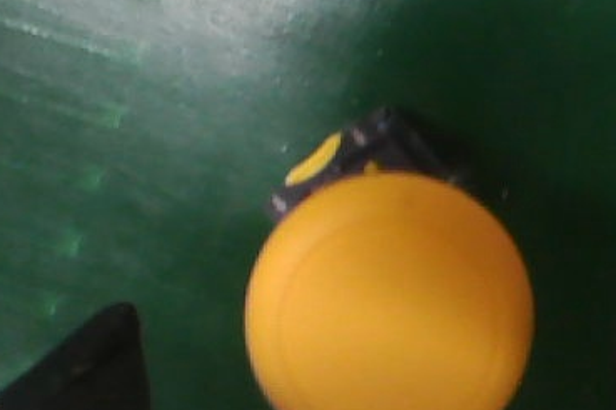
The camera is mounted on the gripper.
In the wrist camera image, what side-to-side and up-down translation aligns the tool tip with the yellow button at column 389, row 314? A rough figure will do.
0 mm right, 13 mm up
